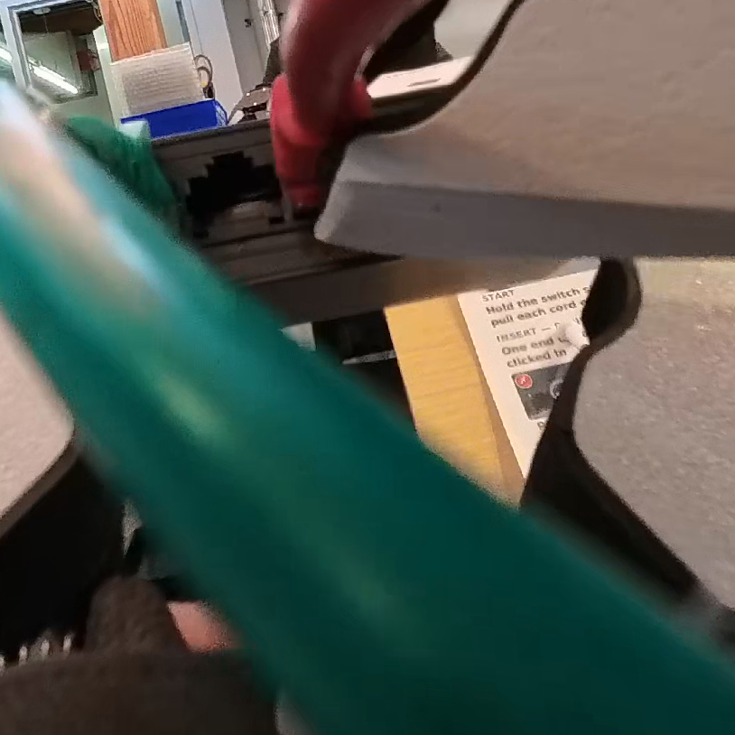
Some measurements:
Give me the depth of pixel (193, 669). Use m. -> 0.057 m
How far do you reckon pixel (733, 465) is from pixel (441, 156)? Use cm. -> 4.2 cm
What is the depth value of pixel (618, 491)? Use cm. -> 7.3 cm
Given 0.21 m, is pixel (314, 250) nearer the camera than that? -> yep
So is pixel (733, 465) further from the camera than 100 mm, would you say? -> nope
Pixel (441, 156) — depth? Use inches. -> 2.4 in
